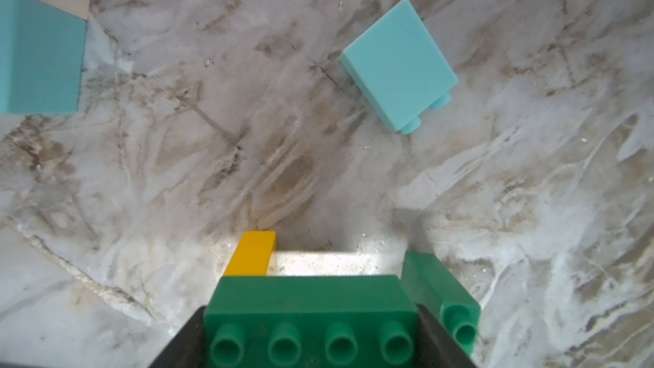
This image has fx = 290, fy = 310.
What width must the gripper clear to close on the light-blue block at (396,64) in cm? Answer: Approx. 3.3 cm.
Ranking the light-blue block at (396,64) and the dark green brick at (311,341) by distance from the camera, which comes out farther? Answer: The light-blue block.
